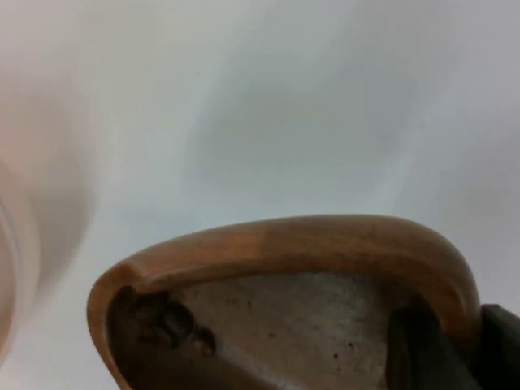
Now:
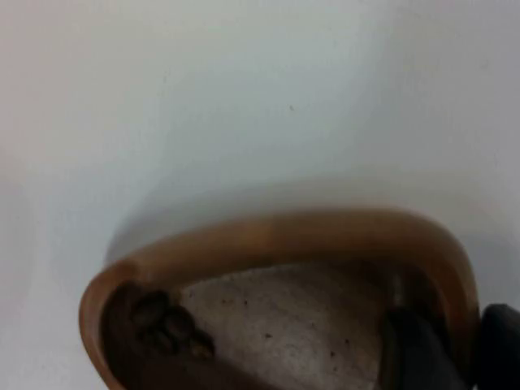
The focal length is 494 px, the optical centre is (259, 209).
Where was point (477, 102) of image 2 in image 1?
[440, 192]
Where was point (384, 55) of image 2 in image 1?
[397, 163]
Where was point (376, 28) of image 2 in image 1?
[394, 149]
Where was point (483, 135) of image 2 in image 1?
[441, 208]
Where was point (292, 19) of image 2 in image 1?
[354, 139]
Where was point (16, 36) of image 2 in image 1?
[213, 127]
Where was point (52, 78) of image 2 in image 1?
[227, 151]
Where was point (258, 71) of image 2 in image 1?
[333, 161]
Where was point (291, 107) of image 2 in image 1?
[347, 181]
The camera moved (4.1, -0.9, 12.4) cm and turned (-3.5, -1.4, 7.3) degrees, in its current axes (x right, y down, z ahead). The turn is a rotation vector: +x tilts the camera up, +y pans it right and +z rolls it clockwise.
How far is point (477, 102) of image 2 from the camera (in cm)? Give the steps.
Match in image 1: (440, 192)
Lens distortion: small
Corrected for the turn = (440, 192) rotated by (3.5, 1.4, -7.3) degrees = (449, 137)
Disparity in y = 137 − 102 = 35 px
Pixels from centre = 137 − 209 = -72 px
Depth = (focal length × move down − pixels from centre × move ahead) ÷ disparity = (494 × (-0.9) − (-72) × 12.4) ÷ 35 = (-444.6 − (-892.8)) ÷ 35 = 448.2 ÷ 35 = 12.8 cm
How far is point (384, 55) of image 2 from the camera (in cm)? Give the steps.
Match in image 1: (397, 163)
Lens distortion: small
Corrected for the turn = (397, 163) rotated by (3.5, 1.4, -7.3) degrees = (402, 114)
Disparity in y = 114 − 55 = 59 px
Pixels from centre = 114 − 209 = -95 px
Depth = (focal length × move down − pixels from centre × move ahead) ÷ disparity = (494 × (-0.9) − (-95) × 12.4) ÷ 59 = (-444.6 − (-1178)) ÷ 59 = 733.4 ÷ 59 = 12.4 cm
